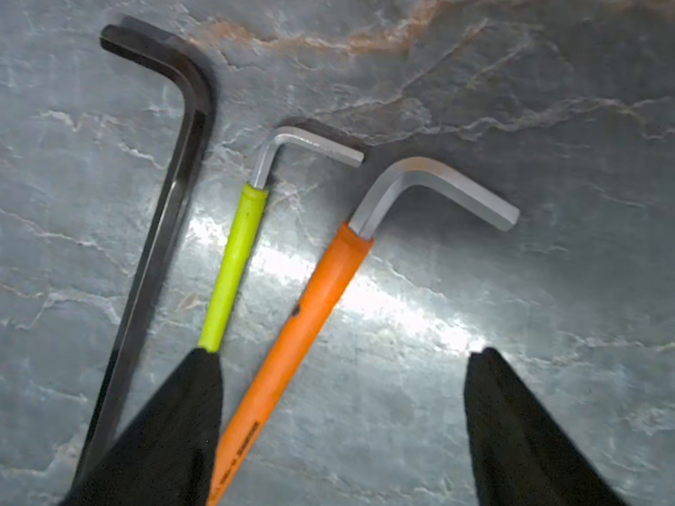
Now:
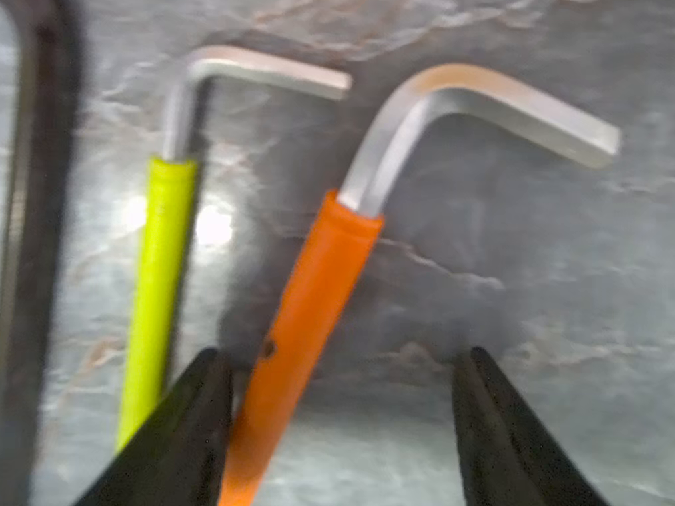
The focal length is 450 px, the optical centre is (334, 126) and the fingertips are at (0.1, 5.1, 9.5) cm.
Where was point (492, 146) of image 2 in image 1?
[445, 209]
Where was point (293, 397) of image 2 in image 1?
[305, 349]
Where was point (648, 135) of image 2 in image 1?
[545, 217]
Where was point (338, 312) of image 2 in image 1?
[339, 298]
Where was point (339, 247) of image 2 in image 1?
[345, 256]
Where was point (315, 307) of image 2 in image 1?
[326, 291]
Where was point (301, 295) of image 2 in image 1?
[318, 282]
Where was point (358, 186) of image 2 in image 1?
[360, 220]
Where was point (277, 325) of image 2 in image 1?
[302, 298]
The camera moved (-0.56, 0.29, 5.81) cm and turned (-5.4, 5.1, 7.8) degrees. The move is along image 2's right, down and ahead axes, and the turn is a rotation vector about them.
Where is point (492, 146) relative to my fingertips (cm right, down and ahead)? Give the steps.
In image 1: (445, 209)
Lens distortion: small
With the camera's turn undone = (445, 209) rotated by (5.4, -5.1, -7.8) degrees = (409, 152)
Disparity in x = 409 - 492 = -83 px
Pixels from centre = 409 - 334 = 75 px
Depth = (focal length * move right - pixels from centre * move ahead) / disparity = (450 * (-0.56) - 75 * 5.81) / (-83) = (-252 - 435.75) / (-83) = -687.75 / (-83) = 8.3 cm
Right of the camera = (x - centre x) * depth / focal length = (492 - 334) * 8.3 / 450 = 2.9 cm
Down from the camera = (y - centre y) * depth / focal length = (146 - 126) * 8.3 / 450 = 0.4 cm
From the fingertips = (right, down, depth) - fingertips = (2.9, 0.4, 8.3) - (0.1, 5.1, 9.5) = (2.8, -4.7, -1.2) cm
Between the fingers? no
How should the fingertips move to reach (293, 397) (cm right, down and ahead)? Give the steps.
In image 1: (305, 349)
Lens distortion: small
With the camera's turn undone = (305, 349) rotated by (5.4, -5.1, -7.8) degrees = (293, 304)
Disparity in y = 304 - 397 = -93 px
Pixels from centre = 304 - 126 = 178 px
Depth = (focal length * move down - pixels from centre * move ahead) / disparity = (450 * 0.29 - 178 * 5.81) / (-93) = (130.5 - 1034.18) / (-93) = -903.68 / (-93) = 9.7 cm
Right of the camera: about -0.9 cm
Down from the camera: about 5.5 cm
From the fingertips = (right, down, depth) - fingertips = (-0.9, 5.5, 9.7) - (0.1, 5.1, 9.5) = (-1.0, 0.4, 0.2) cm
Between the fingers? yes
